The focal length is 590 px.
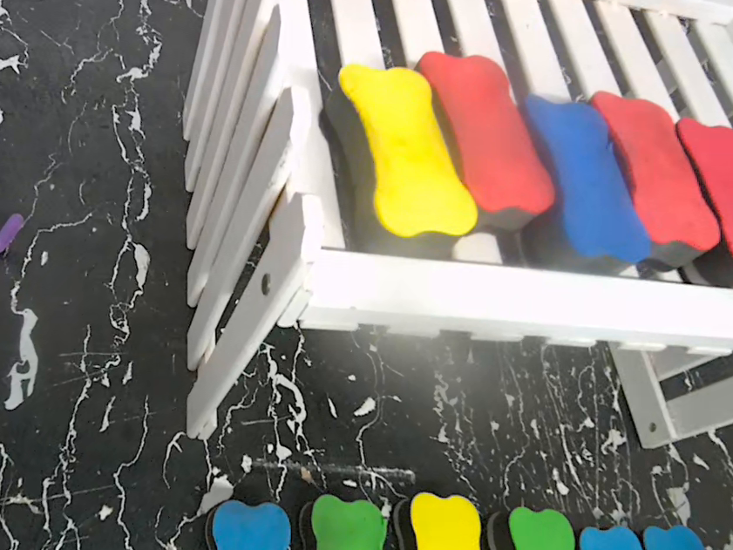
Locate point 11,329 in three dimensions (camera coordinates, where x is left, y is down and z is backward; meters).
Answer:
(0.181, 0.025, -0.266)

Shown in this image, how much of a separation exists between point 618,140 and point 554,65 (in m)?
0.057

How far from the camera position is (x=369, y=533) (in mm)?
280

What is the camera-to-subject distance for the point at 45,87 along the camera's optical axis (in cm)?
34.7

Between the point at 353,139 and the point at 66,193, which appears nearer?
the point at 353,139

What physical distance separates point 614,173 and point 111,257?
9.45 inches

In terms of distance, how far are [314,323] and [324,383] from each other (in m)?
0.145

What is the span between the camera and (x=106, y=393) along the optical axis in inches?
10.75

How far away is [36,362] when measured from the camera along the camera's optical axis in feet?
0.867

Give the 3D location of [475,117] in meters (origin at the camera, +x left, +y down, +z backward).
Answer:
(-0.037, -0.054, -0.242)

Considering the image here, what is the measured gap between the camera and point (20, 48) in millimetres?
353

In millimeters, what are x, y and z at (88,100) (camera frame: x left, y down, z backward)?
(178, -106, -356)

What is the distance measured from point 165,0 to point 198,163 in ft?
0.550

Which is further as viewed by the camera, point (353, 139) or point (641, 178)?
point (641, 178)

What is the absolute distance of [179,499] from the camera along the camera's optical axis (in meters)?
0.265

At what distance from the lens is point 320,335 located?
13.57 inches

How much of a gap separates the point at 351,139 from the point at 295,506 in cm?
17.3

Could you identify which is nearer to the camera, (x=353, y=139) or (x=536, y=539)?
(x=353, y=139)

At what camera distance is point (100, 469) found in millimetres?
254

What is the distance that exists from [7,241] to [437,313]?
22.8cm

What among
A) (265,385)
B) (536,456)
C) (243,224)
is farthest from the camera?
(536,456)

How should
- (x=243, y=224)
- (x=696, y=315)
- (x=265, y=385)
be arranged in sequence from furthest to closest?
(x=265, y=385), (x=696, y=315), (x=243, y=224)

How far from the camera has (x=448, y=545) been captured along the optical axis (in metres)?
0.296
